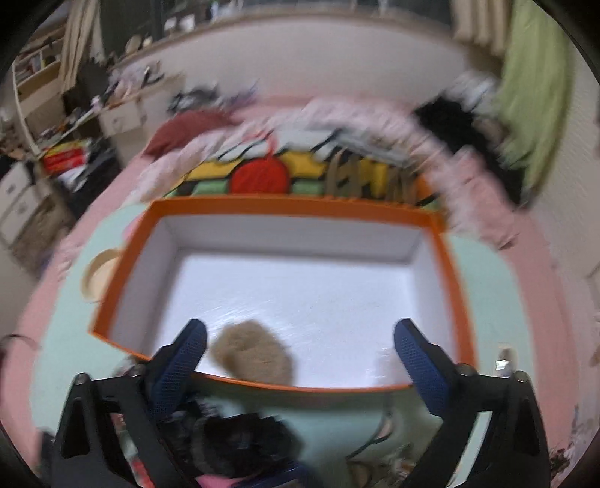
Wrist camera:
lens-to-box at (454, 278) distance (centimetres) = 12.6
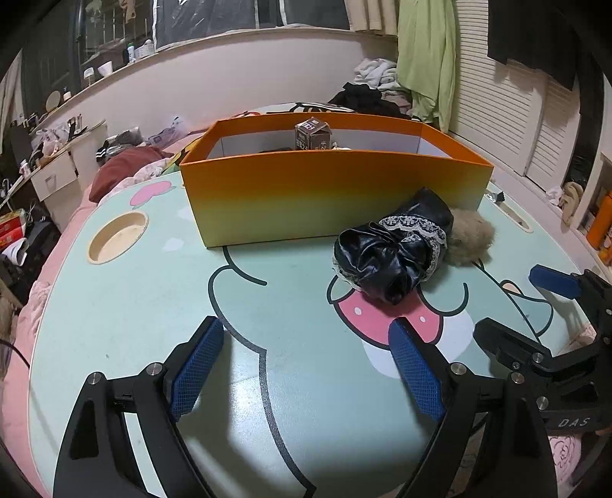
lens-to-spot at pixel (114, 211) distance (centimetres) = 21.8
